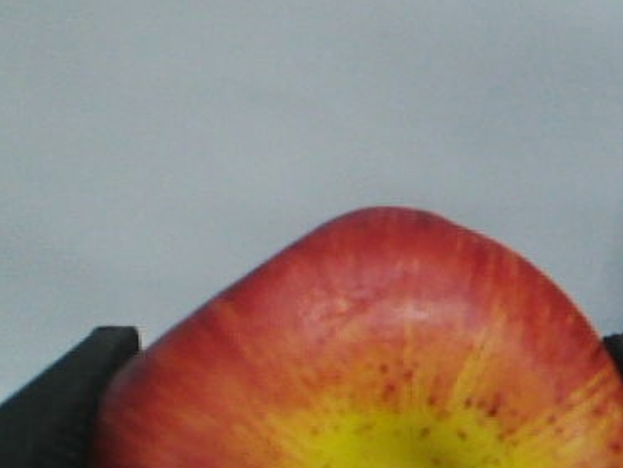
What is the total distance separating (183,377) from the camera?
0.093m

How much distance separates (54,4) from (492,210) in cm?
12.0

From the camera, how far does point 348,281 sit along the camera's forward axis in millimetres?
93

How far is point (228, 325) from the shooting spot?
9.4 centimetres

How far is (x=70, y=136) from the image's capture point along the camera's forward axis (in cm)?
21.5

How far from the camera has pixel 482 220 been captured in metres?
0.220

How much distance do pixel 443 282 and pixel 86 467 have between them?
4.4 cm

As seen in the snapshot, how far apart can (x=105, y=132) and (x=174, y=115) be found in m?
0.019

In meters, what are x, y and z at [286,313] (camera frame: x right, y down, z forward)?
(-0.003, 0.009, 0.093)

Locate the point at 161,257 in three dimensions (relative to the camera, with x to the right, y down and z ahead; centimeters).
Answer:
(-4.1, 0.6, 23.3)

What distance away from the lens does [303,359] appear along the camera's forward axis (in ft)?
0.299

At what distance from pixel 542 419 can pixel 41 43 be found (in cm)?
15.9

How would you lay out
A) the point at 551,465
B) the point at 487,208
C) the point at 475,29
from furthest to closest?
the point at 487,208
the point at 475,29
the point at 551,465

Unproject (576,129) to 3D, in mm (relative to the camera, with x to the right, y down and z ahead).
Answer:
(66, -26, 203)

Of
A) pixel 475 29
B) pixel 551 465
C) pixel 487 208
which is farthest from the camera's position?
pixel 487 208

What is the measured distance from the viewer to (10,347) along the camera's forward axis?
256 millimetres

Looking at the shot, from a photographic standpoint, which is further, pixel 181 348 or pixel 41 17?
pixel 41 17

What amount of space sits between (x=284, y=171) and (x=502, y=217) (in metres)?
0.059

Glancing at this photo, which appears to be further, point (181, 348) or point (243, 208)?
point (243, 208)

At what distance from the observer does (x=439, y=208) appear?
219mm

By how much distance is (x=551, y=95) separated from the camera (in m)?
0.199

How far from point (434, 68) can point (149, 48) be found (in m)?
0.069
